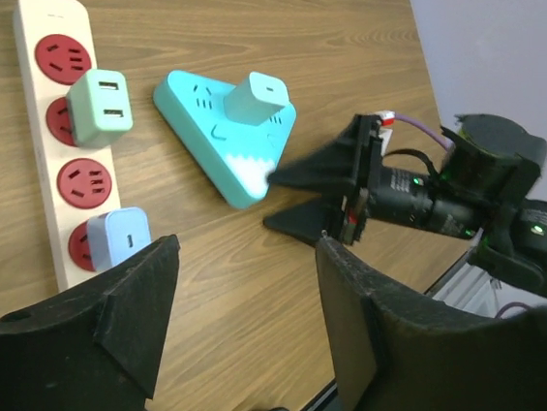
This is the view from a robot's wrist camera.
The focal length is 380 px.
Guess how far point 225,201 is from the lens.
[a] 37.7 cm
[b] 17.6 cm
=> a
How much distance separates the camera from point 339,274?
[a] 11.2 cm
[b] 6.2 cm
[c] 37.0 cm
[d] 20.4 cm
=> a
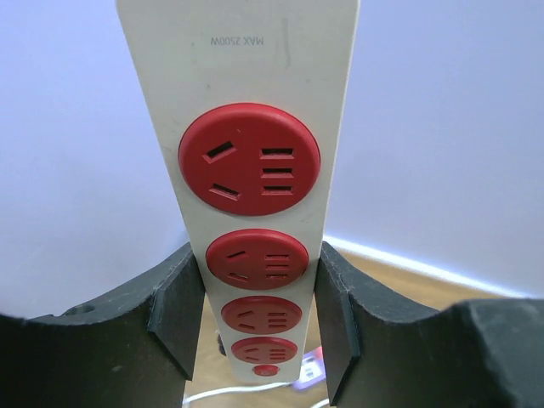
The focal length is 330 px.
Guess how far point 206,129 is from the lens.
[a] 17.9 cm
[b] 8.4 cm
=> b
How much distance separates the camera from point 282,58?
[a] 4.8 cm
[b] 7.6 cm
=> b
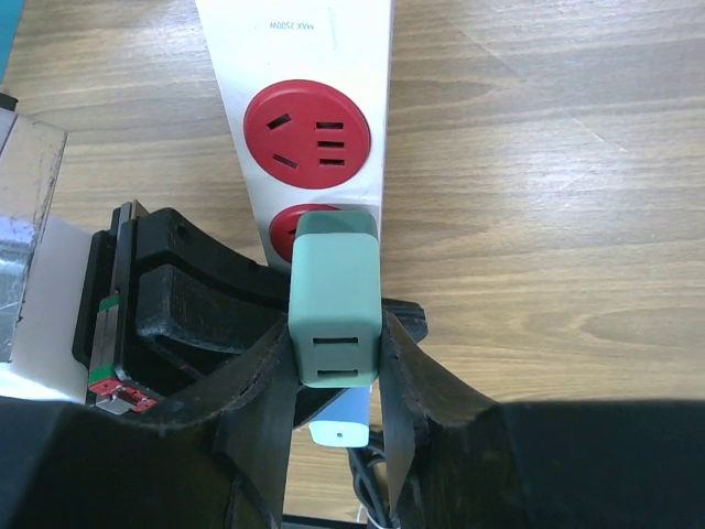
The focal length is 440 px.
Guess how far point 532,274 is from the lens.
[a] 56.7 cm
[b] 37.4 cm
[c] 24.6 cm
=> c
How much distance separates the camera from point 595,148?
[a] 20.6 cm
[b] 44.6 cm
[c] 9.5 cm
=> a
